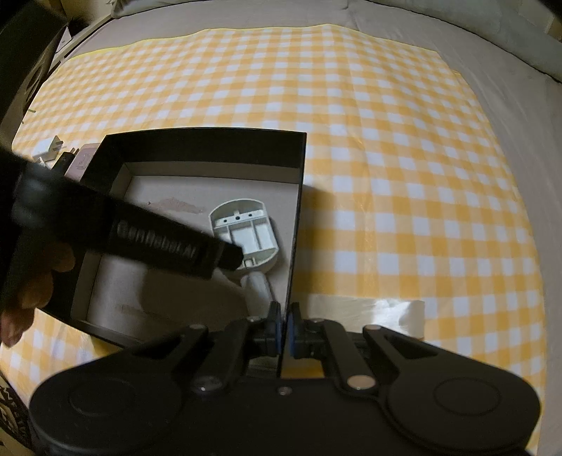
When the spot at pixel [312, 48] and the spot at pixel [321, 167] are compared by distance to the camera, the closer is the spot at pixel [321, 167].
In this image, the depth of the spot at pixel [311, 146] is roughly twenty-seven centimetres.
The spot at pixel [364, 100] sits thirty centimetres from the camera.
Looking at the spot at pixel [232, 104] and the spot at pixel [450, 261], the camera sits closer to the spot at pixel [450, 261].
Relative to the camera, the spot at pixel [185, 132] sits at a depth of twenty centimetres.
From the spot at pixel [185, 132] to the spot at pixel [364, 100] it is twenty-four centimetres.
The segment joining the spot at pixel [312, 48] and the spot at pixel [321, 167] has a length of twenty-eight centimetres.
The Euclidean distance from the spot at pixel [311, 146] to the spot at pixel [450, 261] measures nineteen centimetres.
